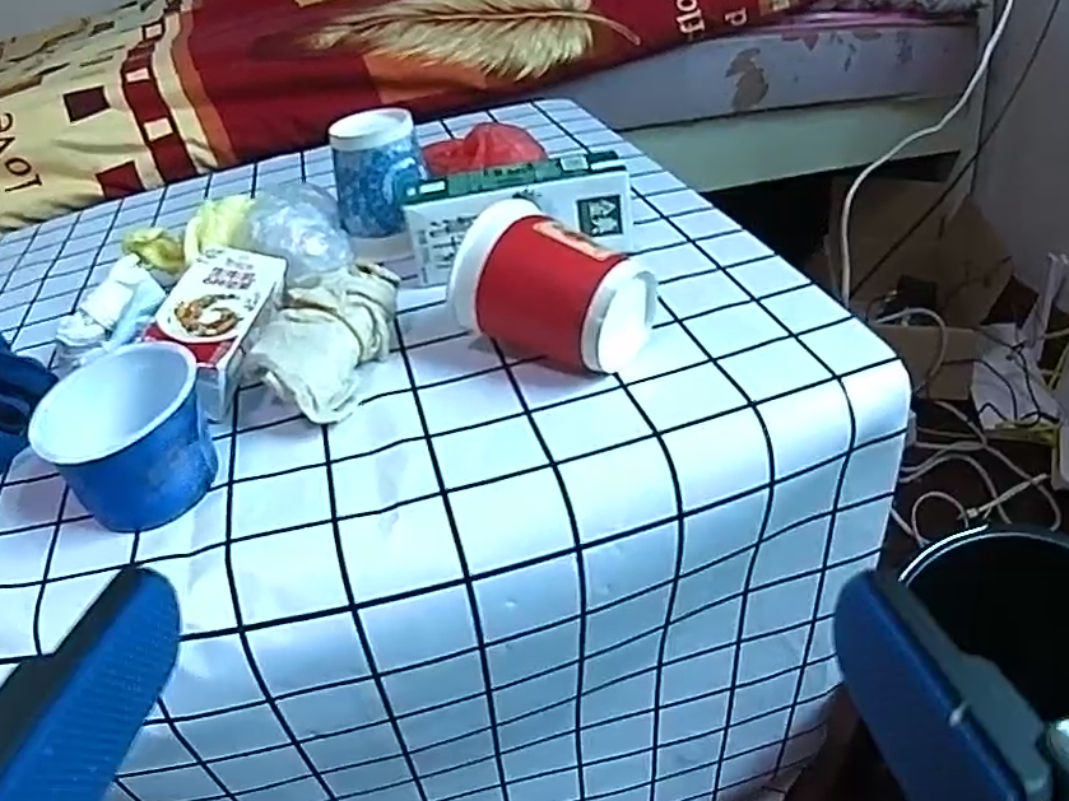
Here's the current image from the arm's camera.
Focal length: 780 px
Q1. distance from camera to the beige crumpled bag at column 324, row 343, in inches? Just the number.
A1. 14.3

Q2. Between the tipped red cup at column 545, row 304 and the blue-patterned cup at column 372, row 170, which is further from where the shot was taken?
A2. blue-patterned cup

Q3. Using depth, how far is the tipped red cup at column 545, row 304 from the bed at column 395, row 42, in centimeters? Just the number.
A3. 51.8

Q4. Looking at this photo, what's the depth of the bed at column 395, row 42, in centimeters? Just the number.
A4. 75.1

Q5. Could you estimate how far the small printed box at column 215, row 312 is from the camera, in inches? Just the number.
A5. 15.3

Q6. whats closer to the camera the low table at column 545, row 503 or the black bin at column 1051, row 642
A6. low table

